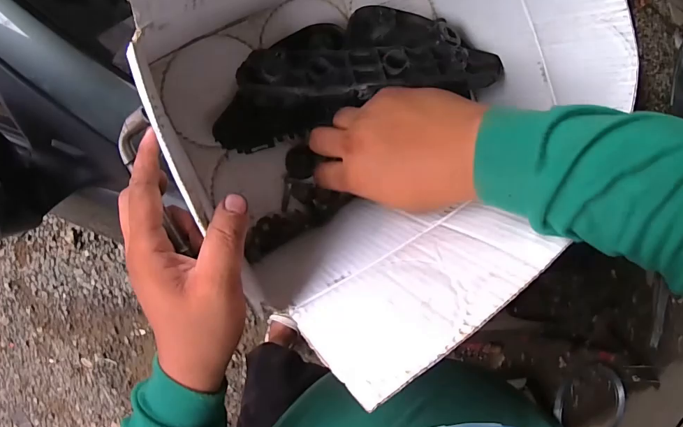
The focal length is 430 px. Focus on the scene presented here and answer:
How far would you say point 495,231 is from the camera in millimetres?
295

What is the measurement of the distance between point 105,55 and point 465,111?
30.5cm

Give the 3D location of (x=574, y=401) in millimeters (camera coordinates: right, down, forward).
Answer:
(995, 849, 1554)

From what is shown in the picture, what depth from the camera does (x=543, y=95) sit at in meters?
0.383

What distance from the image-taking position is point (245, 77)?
0.336 meters

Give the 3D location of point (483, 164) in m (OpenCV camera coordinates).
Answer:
(0.090, -0.031, 0.262)

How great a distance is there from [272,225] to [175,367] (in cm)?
18.4

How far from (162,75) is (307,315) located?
0.806ft

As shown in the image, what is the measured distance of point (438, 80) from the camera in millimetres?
389

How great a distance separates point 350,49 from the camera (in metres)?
0.385

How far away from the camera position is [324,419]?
340 mm

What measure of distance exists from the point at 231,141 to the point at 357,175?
126mm

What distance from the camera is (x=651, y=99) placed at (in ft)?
5.789

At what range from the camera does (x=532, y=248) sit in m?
0.265

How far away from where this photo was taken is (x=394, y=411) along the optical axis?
1.054ft

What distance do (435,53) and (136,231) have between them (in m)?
0.310

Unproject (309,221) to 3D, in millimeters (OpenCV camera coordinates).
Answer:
(-31, 8, 422)
